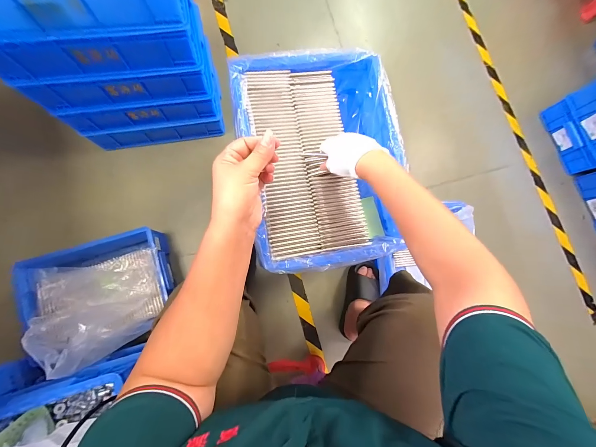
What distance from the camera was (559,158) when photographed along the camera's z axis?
996 mm

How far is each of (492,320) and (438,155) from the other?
98.4 centimetres

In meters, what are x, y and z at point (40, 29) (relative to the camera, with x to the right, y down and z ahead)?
(-0.449, -0.340, 0.442)

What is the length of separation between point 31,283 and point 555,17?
2100mm

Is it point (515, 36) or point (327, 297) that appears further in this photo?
point (515, 36)

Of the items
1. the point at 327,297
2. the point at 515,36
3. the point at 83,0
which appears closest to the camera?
the point at 83,0

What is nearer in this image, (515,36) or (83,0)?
(83,0)

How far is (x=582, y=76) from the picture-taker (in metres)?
1.02

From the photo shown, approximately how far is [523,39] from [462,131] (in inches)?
25.82

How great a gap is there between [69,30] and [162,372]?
1.985 feet

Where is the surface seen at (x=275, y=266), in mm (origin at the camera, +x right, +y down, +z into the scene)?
(-37, 73, 425)

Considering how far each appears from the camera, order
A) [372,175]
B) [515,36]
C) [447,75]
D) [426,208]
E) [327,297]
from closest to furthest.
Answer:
[426,208], [372,175], [327,297], [447,75], [515,36]

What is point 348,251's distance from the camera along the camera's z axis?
456 mm

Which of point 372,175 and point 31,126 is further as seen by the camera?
point 31,126

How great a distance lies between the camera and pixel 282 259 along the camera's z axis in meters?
0.44

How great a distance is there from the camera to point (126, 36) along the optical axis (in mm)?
489

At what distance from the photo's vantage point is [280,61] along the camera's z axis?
0.50 m

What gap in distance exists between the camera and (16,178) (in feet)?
2.81

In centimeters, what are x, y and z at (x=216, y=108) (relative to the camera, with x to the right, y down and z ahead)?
(-24.6, -34.5, 76.0)

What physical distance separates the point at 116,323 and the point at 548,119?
1.63 m

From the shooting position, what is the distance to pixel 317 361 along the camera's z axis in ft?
2.50

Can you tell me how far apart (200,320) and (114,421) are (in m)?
0.11

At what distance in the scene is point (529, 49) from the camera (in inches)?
46.07
